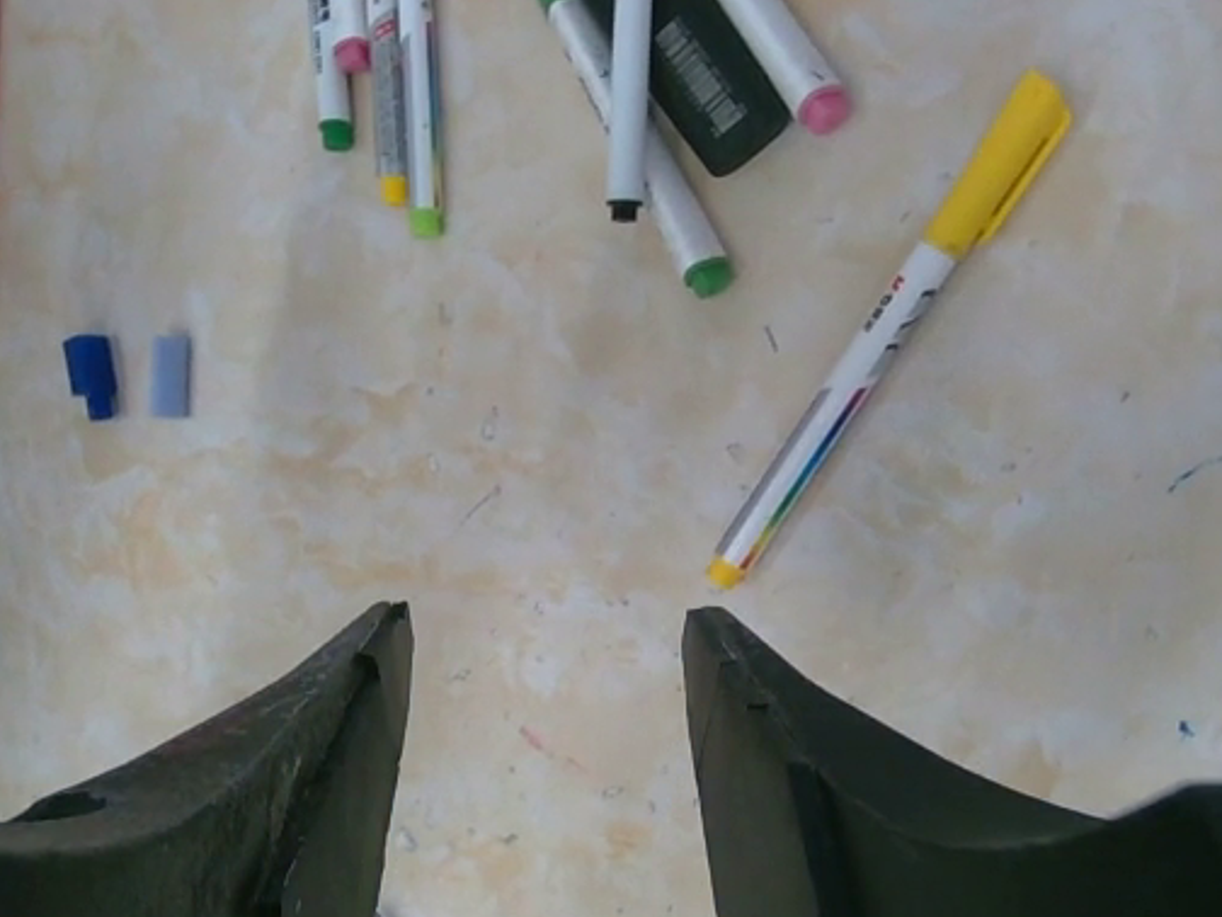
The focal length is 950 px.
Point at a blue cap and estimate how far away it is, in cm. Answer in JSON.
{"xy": [86, 352], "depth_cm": 36.8}
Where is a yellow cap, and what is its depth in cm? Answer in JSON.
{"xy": [1036, 122], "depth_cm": 20.9}
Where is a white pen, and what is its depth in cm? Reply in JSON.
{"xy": [626, 173], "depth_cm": 24.4}
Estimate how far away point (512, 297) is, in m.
0.287
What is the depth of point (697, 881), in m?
0.272
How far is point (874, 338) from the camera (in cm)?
23.0
